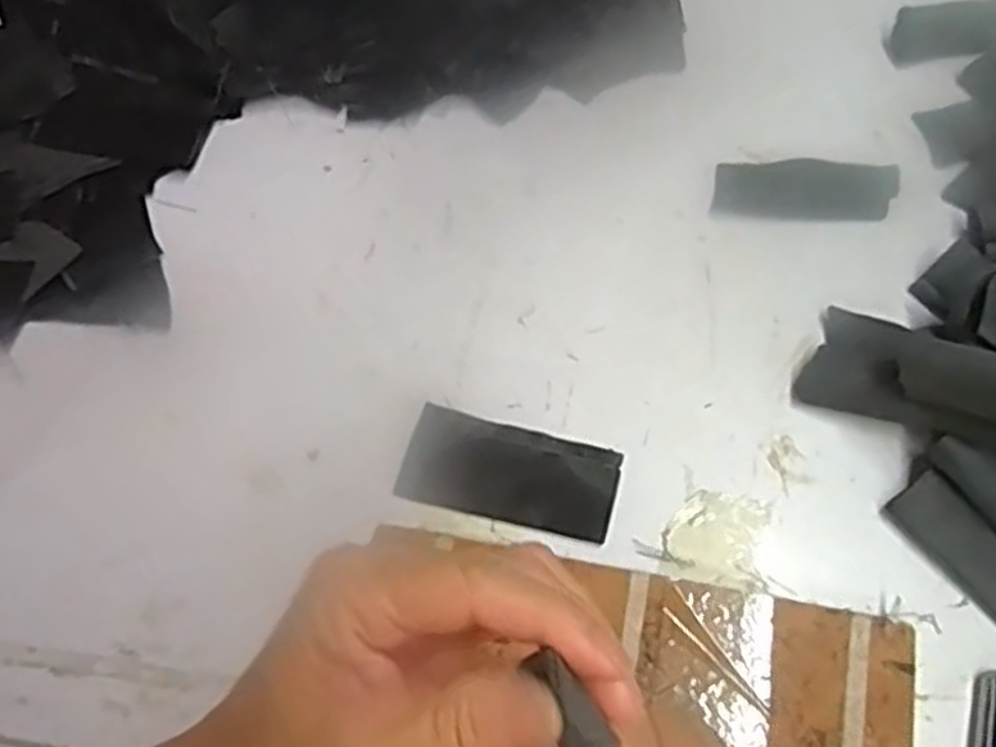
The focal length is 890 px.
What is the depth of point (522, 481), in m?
0.48
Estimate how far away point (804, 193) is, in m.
0.54
